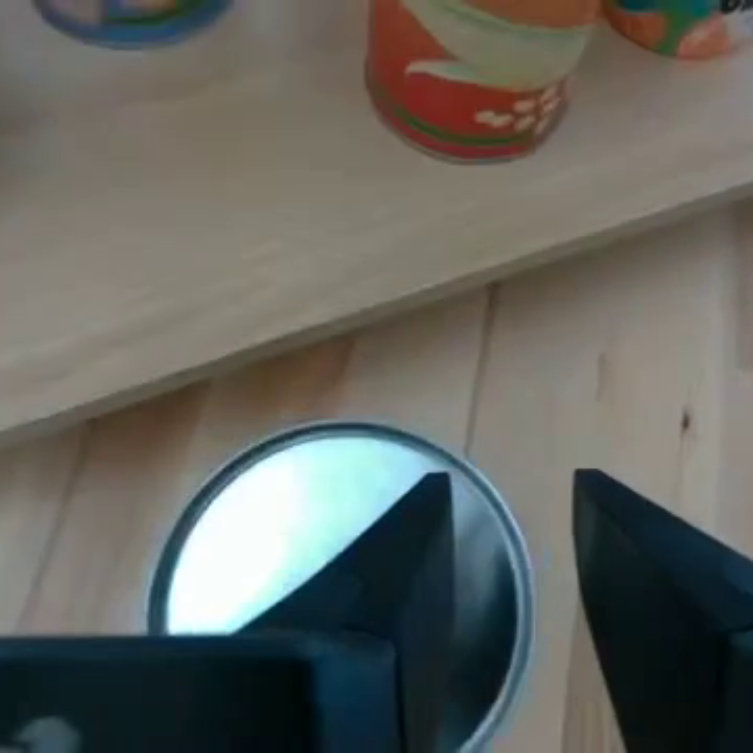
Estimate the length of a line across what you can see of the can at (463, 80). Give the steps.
Physical size ~ 6.0 cm
Edge pixels: (369, 80), (565, 80)
Size in pixels = 565 - 369 = 196 px
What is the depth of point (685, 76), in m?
0.237
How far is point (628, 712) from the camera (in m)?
0.082
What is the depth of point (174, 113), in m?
0.208
